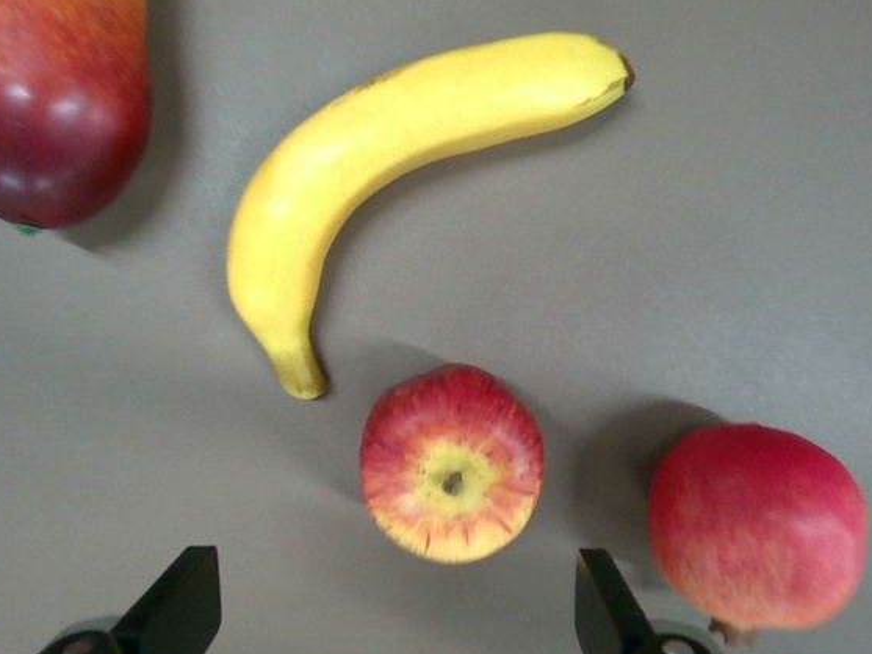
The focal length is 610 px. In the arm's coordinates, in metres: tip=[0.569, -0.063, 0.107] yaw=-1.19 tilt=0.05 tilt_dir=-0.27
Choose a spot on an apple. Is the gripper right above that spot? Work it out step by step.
Apple: at (453, 459)
Where the gripper would land: (402, 522)
Offset right in the image ≈ 0.019 m
Offset up in the image ≈ 0.023 m
Image right, in the arm's axes = (cos(yaw), sin(yaw)) = (cos(-1.19), sin(-1.19)) = (0.372, -0.928)
Image up, in the arm's axes = (-sin(yaw), cos(yaw)) = (0.928, 0.372)
Move = offset right * image right + offset up * image up = 0.019 * (0.372, -0.928) + 0.023 * (0.928, 0.372) = (0.028, -0.009) m
New position = tip + move = (0.569, -0.063) + (0.028, -0.009) = (0.597, -0.072) m
Distance to move = sqrt(0.028^2 + (-0.009)^2) = 0.029 m
Lined up (within 0.02 m)? 0.029 >= 0.02, so no
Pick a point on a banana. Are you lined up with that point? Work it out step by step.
Banana: at (467, 99)
Where the gripper would land: (402, 522)
Offset right in the image ≈ 0.026 m
Offset up in the image ≈ 0.152 m
Image right, in the arm's axes = (cos(yaw), sin(yaw)) = (cos(-1.19), sin(-1.19)) = (0.372, -0.928)
Image up, in the arm's axes = (-sin(yaw), cos(yaw)) = (0.928, 0.372)
Move = offset right * image right + offset up * image up = 0.026 * (0.372, -0.928) + 0.152 * (0.928, 0.372) = (0.151, 0.032) m
New position = tip + move = (0.569, -0.063) + (0.151, 0.032) = (0.720, -0.031) m
Distance to move = sqrt(0.151^2 + 0.032^2) = 0.154 m
Lined up (within 0.02 m)? 0.154 >= 0.02, so no
